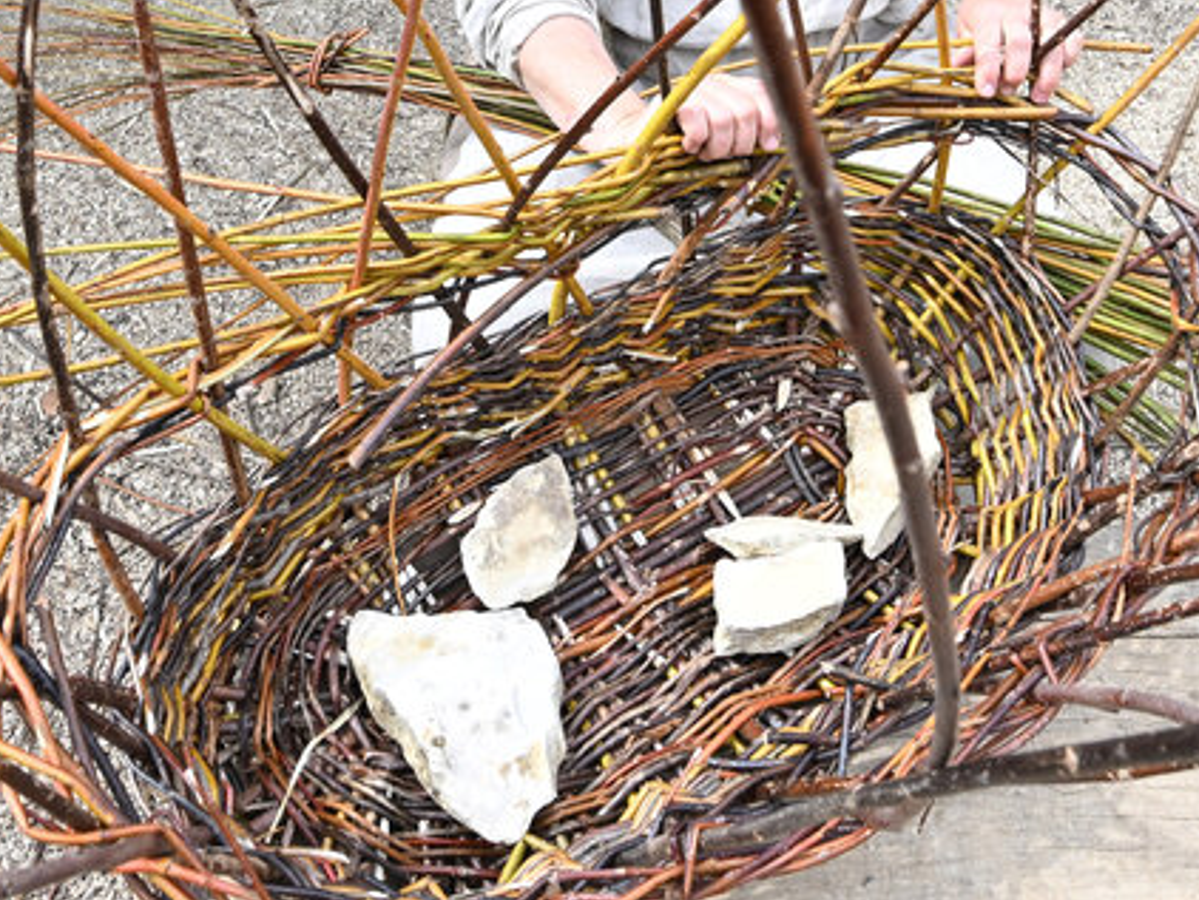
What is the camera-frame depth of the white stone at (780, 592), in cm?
84.8
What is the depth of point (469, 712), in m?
0.783
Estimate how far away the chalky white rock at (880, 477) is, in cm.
92.0
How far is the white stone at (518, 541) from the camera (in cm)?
88.7
